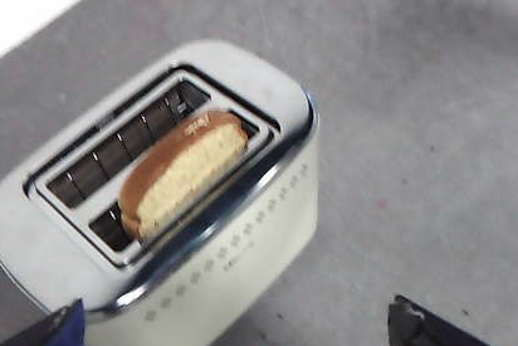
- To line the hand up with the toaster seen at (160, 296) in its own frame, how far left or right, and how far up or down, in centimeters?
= 5.2 to the left, then 12.2 down
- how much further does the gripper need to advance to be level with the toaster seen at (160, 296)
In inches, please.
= 8.8
